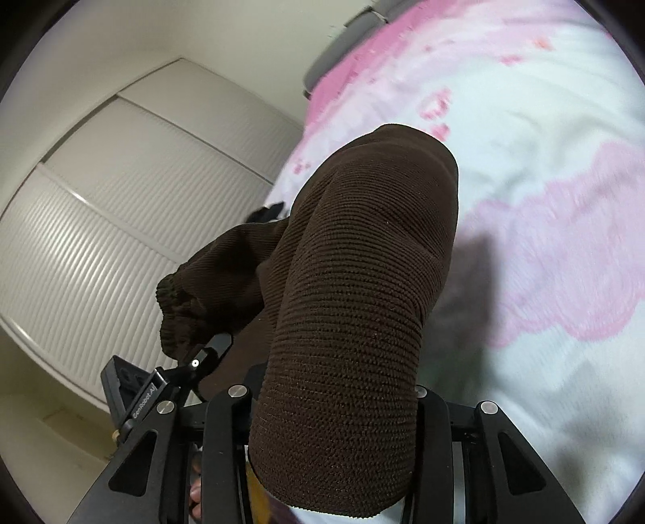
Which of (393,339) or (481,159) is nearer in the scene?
(393,339)

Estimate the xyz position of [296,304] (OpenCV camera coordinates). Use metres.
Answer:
(-0.009, 0.008, 0.072)

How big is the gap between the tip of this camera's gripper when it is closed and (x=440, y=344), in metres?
0.08

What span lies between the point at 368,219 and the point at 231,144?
200.3 cm

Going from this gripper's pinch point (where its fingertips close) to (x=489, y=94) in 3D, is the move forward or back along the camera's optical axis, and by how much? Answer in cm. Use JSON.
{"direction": "forward", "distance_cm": 2.9}

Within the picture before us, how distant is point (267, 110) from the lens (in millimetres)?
1974

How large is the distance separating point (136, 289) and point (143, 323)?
0.18 meters

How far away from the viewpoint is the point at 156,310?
106.5cm

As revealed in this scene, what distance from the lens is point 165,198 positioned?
1244mm

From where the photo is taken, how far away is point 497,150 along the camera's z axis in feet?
0.51

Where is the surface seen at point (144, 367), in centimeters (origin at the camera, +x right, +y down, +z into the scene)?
(-91.1, 45.2, 94.9)

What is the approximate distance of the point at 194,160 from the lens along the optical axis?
142.4 cm

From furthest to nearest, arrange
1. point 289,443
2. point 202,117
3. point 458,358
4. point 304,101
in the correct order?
point 304,101 > point 202,117 > point 458,358 > point 289,443

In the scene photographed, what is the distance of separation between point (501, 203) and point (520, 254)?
4.8 centimetres

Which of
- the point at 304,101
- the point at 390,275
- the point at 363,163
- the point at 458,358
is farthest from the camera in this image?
the point at 304,101

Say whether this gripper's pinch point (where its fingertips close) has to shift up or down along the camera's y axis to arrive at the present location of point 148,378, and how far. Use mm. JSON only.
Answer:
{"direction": "down", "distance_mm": 33}

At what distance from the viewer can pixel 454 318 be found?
0.504ft

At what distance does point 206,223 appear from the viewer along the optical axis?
1.38m

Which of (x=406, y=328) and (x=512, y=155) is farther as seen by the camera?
(x=512, y=155)

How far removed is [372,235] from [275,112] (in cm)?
258.1

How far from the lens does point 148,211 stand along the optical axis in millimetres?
1160

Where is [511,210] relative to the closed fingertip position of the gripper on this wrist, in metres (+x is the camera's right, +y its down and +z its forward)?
(0.135, -0.085, 0.011)

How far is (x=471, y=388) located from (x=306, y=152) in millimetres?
855

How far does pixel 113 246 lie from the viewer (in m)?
0.97

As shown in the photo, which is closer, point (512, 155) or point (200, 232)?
point (512, 155)

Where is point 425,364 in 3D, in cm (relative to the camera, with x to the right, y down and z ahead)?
(6.9, 6.0, 15.6)

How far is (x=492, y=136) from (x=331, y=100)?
128.5 cm
